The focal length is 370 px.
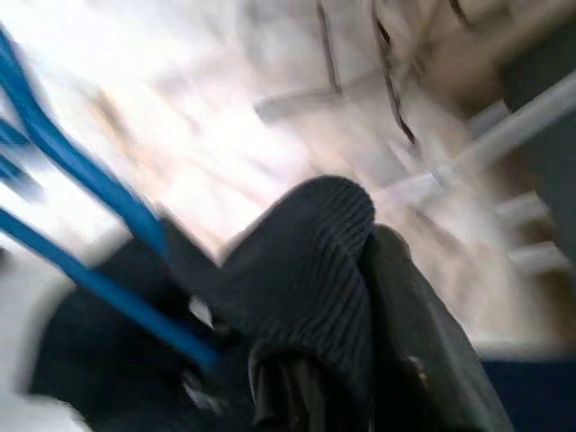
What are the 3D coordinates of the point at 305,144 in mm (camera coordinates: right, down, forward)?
(54, -202, 1102)

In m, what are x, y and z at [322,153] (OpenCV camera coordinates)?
(0.108, -0.178, 1.119)

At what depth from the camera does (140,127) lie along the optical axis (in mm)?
904

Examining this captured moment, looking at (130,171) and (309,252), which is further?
(130,171)

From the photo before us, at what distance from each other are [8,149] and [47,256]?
0.047m

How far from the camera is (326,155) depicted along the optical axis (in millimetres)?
1124

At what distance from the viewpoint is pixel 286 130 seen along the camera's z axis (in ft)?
3.570

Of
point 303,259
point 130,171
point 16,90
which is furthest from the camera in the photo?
point 130,171

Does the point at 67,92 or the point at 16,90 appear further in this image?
the point at 67,92

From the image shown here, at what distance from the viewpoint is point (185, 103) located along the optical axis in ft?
3.208

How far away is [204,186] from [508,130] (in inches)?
27.07

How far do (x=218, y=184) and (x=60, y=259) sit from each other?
78.2 centimetres

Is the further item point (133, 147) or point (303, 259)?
point (133, 147)

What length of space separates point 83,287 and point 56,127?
0.319 feet

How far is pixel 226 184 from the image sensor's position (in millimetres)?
944

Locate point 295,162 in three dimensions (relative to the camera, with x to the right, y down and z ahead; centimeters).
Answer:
(2.3, -14.2, 106.1)

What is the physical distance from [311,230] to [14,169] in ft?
0.493

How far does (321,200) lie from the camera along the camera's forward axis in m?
0.078

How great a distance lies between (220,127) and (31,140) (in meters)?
0.911

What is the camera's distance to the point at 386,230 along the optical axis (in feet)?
0.260

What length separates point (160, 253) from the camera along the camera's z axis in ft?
0.409

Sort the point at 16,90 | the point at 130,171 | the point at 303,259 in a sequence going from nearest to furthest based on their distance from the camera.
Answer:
the point at 303,259 → the point at 16,90 → the point at 130,171

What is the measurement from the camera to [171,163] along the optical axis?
904 mm
